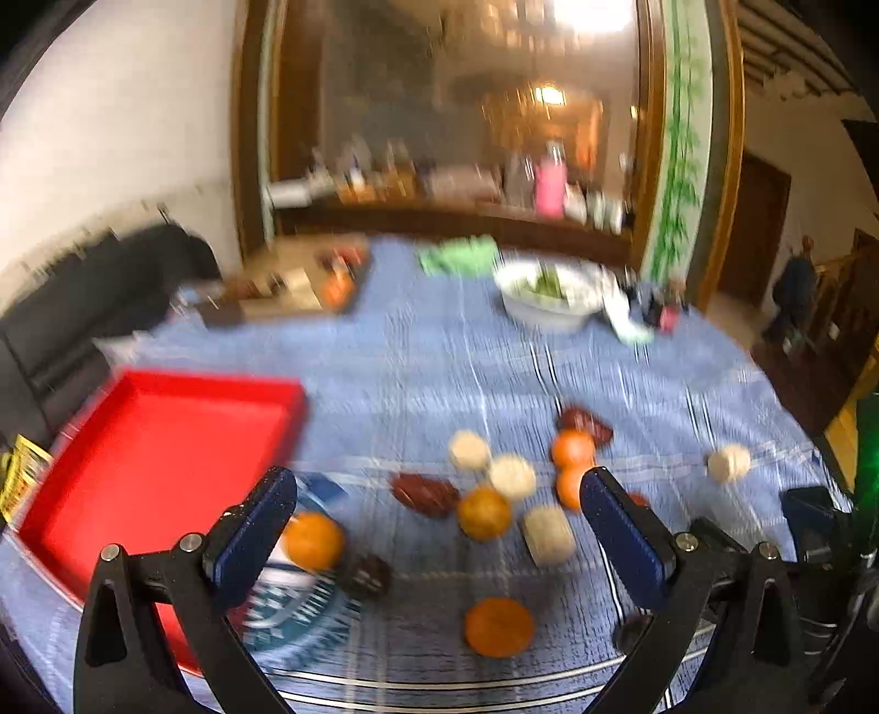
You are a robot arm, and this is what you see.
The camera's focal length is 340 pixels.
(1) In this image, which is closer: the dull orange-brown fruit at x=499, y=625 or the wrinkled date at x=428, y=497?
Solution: the dull orange-brown fruit
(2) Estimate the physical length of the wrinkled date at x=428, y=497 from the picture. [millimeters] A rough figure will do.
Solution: 43 mm
